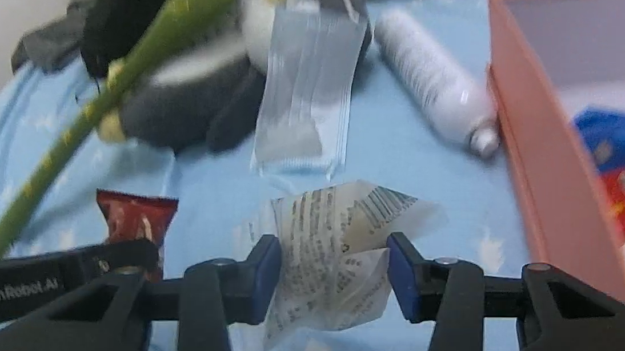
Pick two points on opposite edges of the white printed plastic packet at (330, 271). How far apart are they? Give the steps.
Physical span ≈ 5.1 cm
Endpoints: (301, 194), (352, 326)
Span in the image = √((352 - 301)² + (326 - 194)²) = 142 px
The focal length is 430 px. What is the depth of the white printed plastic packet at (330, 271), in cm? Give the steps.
Depth = focal length · physical span / span in the image = 430 · 5.1 / 142 = 15.4 cm
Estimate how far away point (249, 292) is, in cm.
9.0
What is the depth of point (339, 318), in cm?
13.9
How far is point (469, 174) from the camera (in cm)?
33.8
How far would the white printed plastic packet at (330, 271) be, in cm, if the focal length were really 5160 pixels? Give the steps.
Depth = focal length · physical span / span in the image = 5160 · 5.1 / 142 = 185.3 cm
